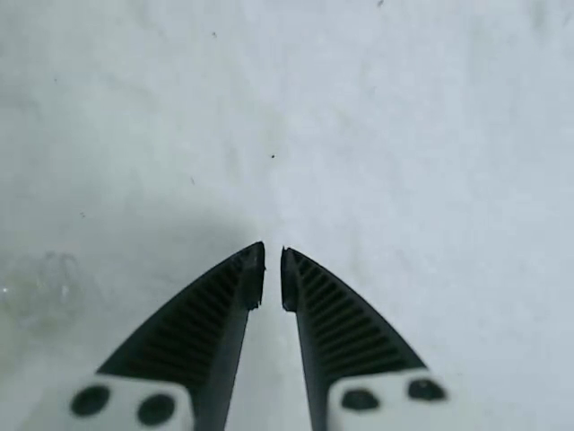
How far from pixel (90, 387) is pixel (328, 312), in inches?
It comes to 2.2 inches.
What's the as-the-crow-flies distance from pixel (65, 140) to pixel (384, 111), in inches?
5.5 inches or so.
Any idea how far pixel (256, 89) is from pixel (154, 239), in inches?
I'd say 3.1 inches.
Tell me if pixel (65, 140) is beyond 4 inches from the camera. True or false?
True.
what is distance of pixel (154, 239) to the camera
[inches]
Roughly 6.9 inches from the viewpoint.
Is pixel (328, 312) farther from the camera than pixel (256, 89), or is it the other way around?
It's pixel (256, 89).
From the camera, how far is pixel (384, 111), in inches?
The depth is 7.4 inches.
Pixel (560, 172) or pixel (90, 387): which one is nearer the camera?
Pixel (90, 387) is nearer.
